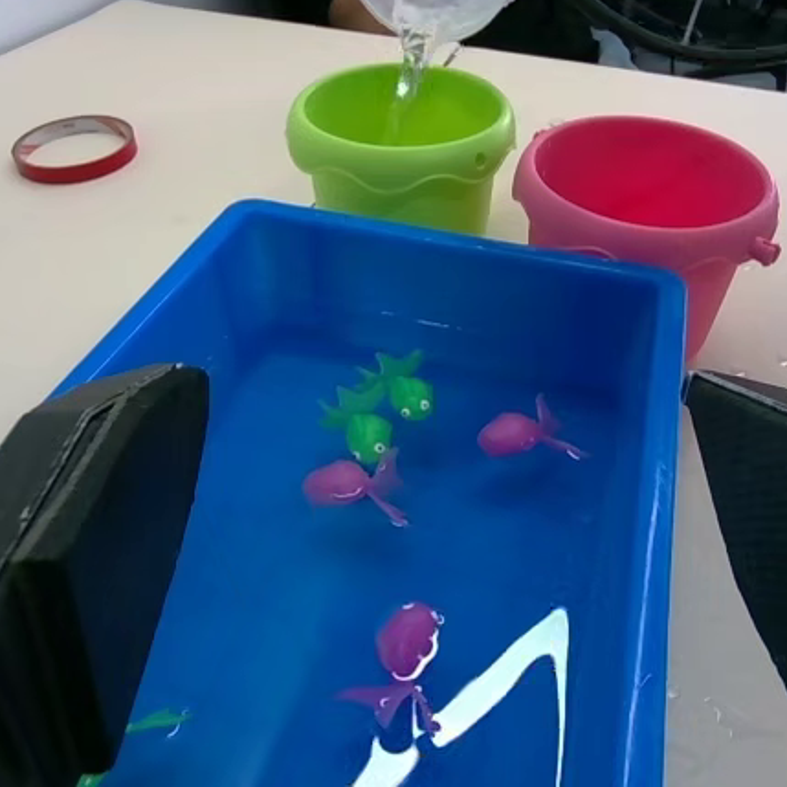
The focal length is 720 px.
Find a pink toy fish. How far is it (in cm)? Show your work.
Position in the image: (406, 641)
Endpoints: (381, 723), (438, 635)
Size in pixels = sqrt((438 - 381)^2 + (723 - 635)^2) = 105 px
True size: about 3.1 cm
Depth = focal length * true size / size in pixels = 720 * 3.1 / 105 = 21.3 cm
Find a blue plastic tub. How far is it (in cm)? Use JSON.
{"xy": [536, 549], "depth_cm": 25.9}
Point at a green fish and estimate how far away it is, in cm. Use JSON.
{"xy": [369, 433], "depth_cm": 28.8}
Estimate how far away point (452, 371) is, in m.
0.325
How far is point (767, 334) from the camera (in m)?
0.380
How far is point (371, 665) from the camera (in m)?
0.226
